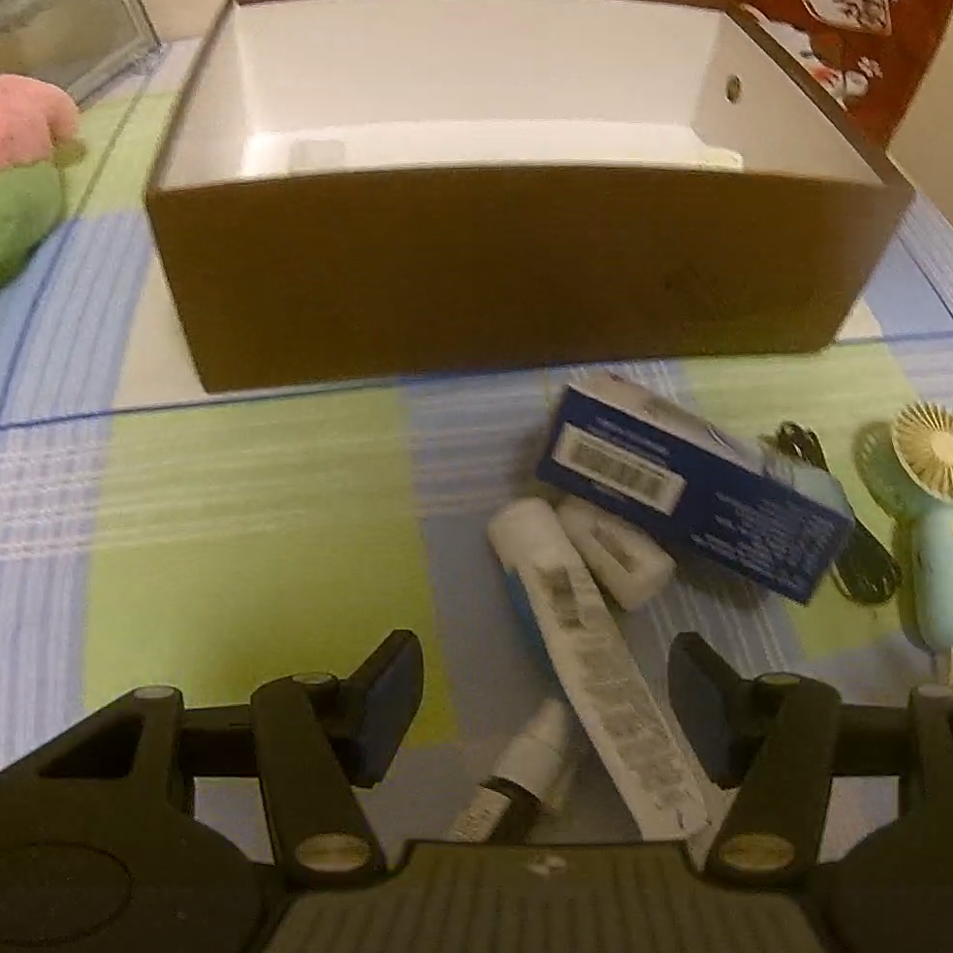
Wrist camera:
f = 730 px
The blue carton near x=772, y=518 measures 48 millimeters across.
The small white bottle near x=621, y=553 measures 24 millimeters across.
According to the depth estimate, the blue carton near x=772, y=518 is 258 millimeters from the camera.
